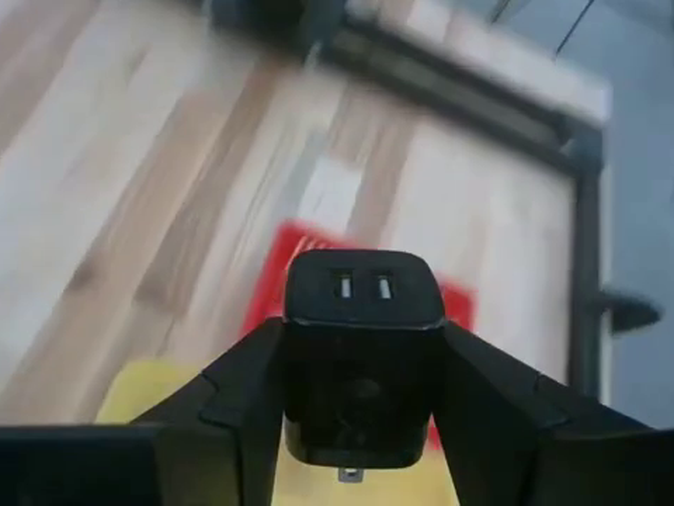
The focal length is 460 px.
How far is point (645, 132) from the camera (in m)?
2.040
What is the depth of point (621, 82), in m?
2.143
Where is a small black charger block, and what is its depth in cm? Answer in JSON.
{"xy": [364, 307], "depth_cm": 9.3}
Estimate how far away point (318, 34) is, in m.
0.443
